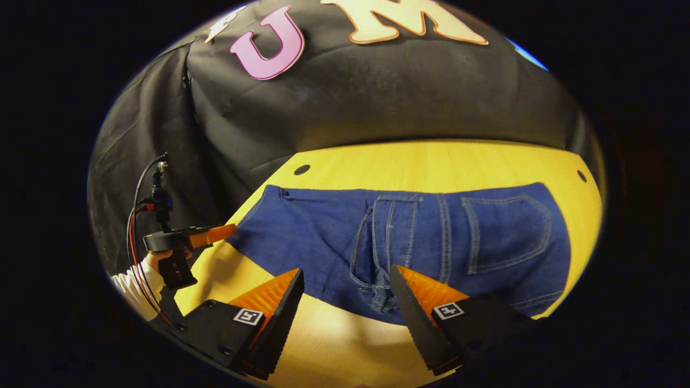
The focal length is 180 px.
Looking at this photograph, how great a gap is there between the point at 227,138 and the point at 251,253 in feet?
2.077

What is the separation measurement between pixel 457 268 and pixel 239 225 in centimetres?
42.8

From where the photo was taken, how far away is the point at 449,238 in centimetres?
17.4

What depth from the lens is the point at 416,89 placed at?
305 mm

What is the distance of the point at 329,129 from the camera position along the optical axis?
1.567ft

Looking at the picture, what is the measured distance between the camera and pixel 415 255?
0.582 ft

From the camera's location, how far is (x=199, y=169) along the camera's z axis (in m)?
0.540

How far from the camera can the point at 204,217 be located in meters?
0.564

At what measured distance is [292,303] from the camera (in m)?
0.097

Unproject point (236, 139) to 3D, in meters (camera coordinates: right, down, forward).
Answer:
(-0.468, -0.288, 0.598)

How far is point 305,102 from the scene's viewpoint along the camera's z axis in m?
0.419

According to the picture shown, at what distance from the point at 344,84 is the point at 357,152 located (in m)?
0.220

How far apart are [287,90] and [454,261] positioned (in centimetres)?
58.2

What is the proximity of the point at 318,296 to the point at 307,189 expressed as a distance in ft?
0.854

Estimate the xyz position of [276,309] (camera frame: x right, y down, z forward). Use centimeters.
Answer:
(-4.1, 7.4, 7.6)

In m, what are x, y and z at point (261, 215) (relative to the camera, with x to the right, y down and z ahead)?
(-0.192, 0.043, 0.363)

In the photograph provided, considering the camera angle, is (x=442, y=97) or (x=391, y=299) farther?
(x=442, y=97)

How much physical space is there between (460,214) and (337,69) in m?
0.446

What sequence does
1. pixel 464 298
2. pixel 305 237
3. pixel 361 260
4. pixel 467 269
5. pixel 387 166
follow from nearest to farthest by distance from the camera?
pixel 464 298 → pixel 467 269 → pixel 361 260 → pixel 305 237 → pixel 387 166

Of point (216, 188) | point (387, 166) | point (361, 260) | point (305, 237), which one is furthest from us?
point (216, 188)

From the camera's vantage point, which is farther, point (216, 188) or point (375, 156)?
point (216, 188)

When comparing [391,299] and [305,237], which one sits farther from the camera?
[305,237]

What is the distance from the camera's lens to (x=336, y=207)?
11.76 inches
